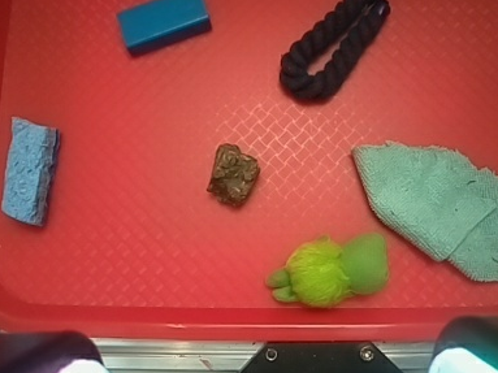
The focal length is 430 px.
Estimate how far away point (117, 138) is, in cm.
30.0
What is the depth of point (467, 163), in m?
0.288
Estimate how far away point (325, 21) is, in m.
0.291
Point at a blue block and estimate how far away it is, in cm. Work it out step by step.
Pixel: (163, 20)
Edges: (121, 36), (206, 6)
Size in the image = sqrt((206 - 121)^2 + (36 - 6)^2) = 90 px
Physical size: about 6.3 cm
Depth = focal length * physical size / size in the image = 430 * 6.3 / 90 = 30.1 cm
